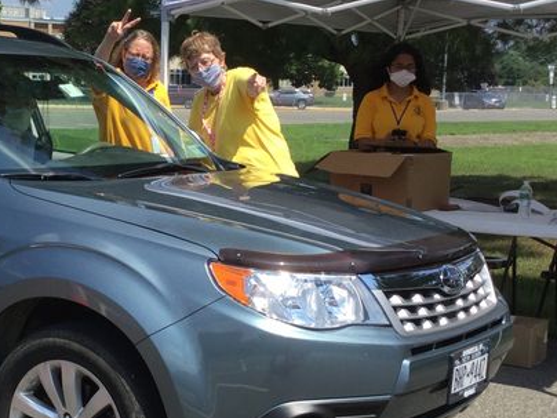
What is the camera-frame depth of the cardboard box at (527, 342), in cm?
689.5
